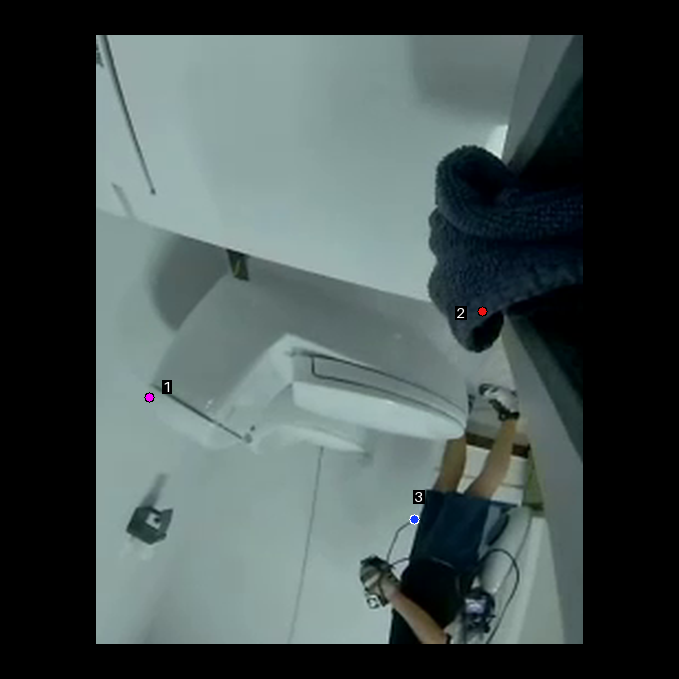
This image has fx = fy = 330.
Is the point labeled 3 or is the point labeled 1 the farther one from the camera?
the point labeled 3

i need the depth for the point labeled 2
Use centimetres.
approximately 8.9 centimetres

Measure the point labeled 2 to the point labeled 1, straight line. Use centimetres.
approximately 77.8 centimetres

